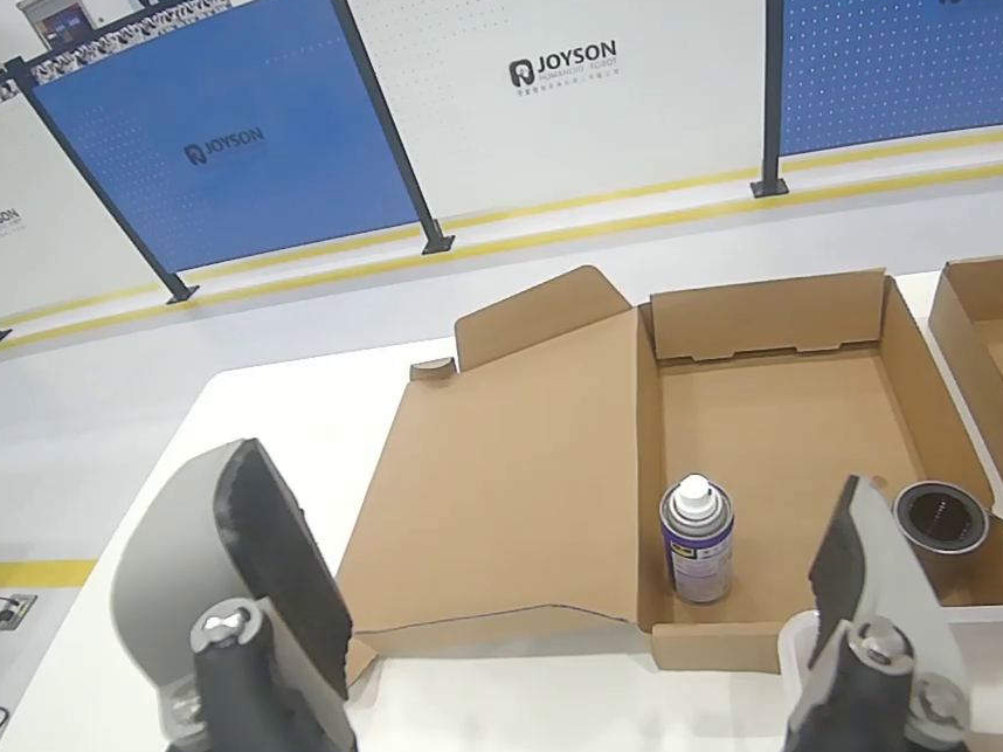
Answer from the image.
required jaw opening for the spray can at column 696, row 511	4.0 centimeters.
